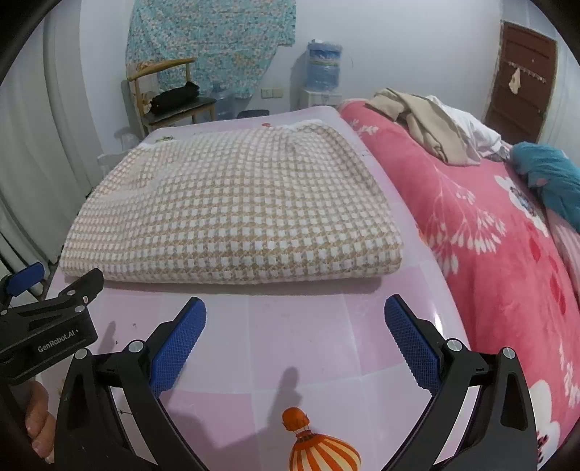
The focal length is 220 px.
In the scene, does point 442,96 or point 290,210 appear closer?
point 290,210

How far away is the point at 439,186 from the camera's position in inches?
11.46

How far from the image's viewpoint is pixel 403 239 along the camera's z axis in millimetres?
249

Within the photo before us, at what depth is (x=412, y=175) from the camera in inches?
12.57

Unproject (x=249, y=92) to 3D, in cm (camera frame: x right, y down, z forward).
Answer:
(-33.1, -111.8, 146.0)

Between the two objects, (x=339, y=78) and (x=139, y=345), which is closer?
(x=139, y=345)

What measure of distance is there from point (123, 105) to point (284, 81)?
1.269 meters

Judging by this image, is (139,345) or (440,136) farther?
(440,136)

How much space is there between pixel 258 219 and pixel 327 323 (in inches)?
4.40

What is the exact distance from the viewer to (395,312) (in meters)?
0.095

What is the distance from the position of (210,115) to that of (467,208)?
1266 mm

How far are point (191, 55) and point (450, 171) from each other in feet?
5.682

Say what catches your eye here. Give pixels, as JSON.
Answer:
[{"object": "teal cloth", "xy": [551, 174]}, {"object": "red floral blanket", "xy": [489, 232]}]

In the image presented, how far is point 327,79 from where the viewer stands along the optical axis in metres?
1.344

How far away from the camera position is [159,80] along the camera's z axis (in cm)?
112.2

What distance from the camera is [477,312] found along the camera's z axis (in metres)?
0.178

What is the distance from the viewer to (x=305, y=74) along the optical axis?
1.433 m

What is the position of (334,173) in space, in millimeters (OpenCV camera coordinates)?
(51, -78, 266)
